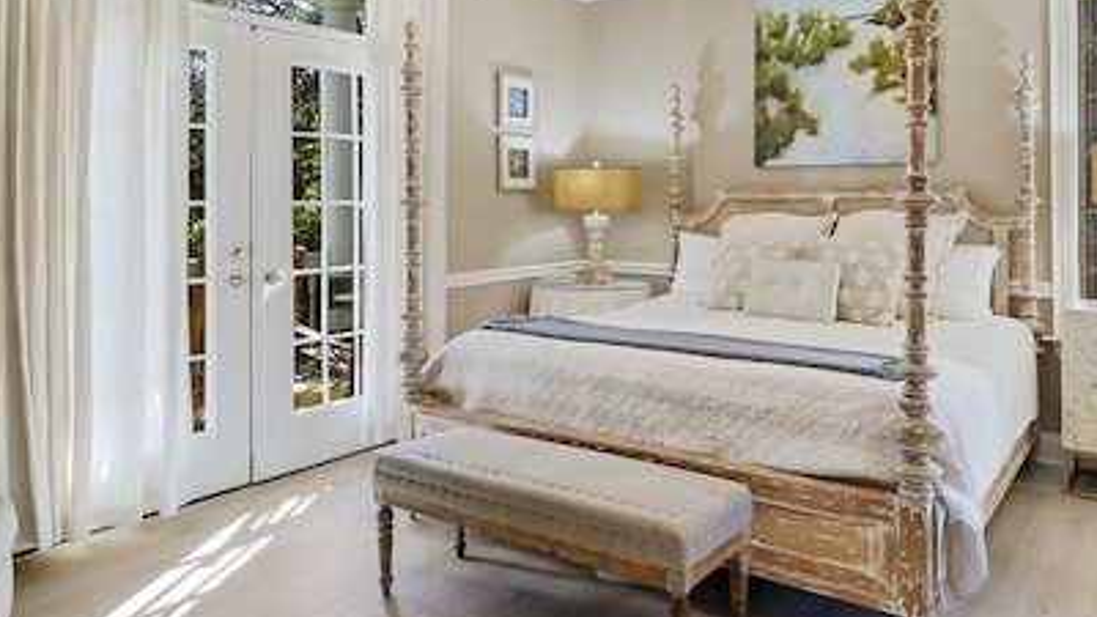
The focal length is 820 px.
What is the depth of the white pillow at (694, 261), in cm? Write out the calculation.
Opposite edges: (700, 233), (690, 296)
True size ≈ 36.0 cm
Apparent size = √((700 - 690)² + (296 - 233)²) = 64 px
Depth = focal length · true size / apparent size = 820 · 36.0 / 64 = 461.2 cm
